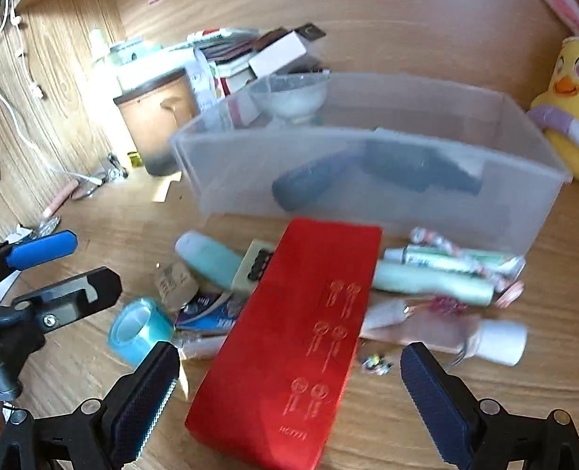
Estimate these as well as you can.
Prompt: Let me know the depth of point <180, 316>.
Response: Depth: 15.9 cm.

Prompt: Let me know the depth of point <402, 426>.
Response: Depth: 10.1 cm.

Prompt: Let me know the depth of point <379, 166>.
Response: Depth: 15.3 cm.

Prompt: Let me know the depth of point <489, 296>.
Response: Depth: 12.8 cm.

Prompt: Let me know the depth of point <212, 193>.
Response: Depth: 22.1 cm.

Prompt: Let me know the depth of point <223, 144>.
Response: Depth: 17.8 cm.

